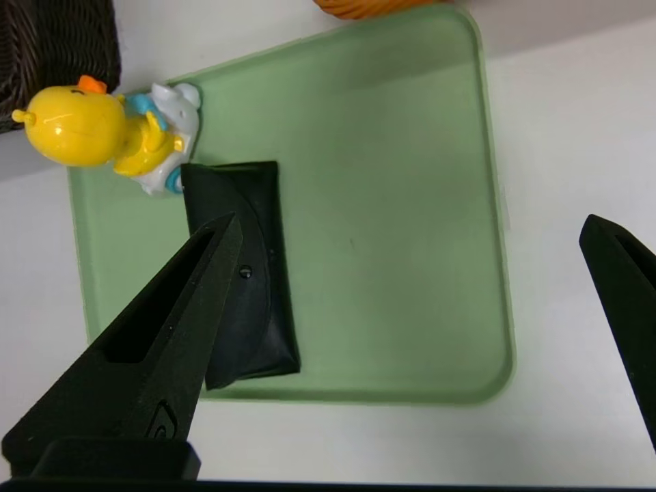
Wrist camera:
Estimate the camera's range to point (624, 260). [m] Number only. 0.089
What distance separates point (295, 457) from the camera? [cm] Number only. 35.6
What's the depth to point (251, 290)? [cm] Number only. 32.8
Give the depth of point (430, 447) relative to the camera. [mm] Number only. 307
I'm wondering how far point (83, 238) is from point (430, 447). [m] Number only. 0.363
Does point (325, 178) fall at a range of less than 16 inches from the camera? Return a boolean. True
